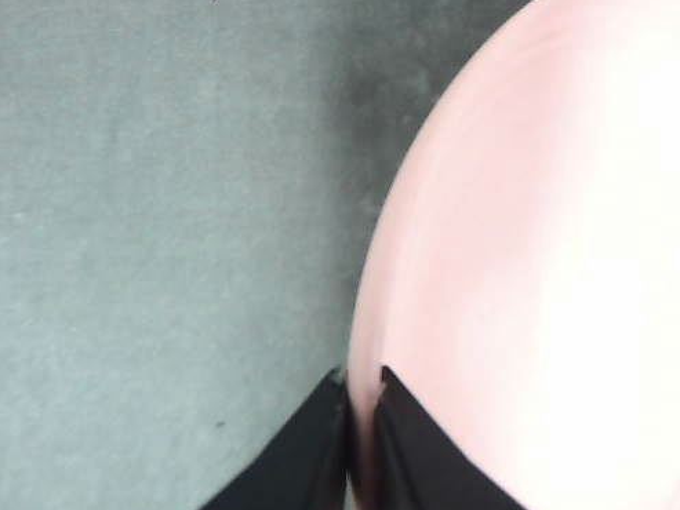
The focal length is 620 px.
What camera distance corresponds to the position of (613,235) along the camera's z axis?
0.190 meters

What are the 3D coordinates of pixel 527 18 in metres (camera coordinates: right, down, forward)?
(0.045, -0.057, 0.148)

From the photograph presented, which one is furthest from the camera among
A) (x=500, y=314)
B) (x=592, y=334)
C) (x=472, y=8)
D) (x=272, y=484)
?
(x=472, y=8)

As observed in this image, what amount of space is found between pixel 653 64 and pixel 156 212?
0.272 meters

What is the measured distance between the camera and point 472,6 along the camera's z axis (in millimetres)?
358

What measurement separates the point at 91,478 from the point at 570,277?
298 mm

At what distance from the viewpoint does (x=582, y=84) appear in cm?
16.9

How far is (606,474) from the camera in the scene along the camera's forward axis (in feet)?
0.635

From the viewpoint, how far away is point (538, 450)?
176mm

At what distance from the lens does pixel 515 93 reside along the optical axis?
0.156m

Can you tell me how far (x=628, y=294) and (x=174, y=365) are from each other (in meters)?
0.252

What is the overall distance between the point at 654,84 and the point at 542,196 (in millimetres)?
52

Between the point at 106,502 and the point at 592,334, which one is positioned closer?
the point at 592,334

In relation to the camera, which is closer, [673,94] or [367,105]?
[673,94]

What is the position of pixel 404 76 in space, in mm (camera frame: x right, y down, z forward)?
(37, -103, 359)

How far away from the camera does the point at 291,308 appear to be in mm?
358

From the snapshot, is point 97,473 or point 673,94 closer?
point 673,94

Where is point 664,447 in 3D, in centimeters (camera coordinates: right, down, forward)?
(10.8, 6.4, 20.8)

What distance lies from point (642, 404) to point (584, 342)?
39 millimetres

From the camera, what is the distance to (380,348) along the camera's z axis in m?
0.109

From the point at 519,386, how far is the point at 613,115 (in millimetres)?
83

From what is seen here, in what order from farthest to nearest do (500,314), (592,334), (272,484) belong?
1. (592,334)
2. (500,314)
3. (272,484)

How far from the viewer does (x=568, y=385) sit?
183mm
